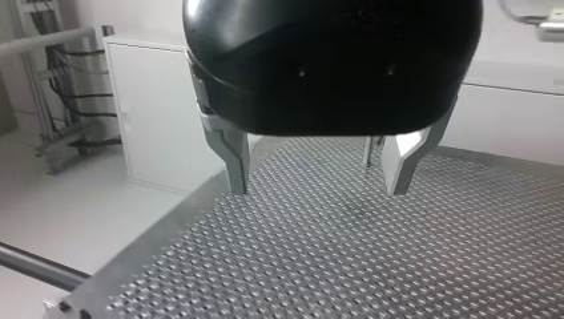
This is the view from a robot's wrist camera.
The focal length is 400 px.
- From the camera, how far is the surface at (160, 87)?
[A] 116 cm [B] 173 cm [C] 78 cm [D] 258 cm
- B
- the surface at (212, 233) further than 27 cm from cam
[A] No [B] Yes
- B
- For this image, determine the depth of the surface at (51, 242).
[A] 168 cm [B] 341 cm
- A
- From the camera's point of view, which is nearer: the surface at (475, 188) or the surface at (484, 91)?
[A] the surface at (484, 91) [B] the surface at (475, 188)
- B
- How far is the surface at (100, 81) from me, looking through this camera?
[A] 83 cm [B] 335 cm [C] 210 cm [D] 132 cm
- C
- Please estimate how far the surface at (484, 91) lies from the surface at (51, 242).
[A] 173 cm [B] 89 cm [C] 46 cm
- A
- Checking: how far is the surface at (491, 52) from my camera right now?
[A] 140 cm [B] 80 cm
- A
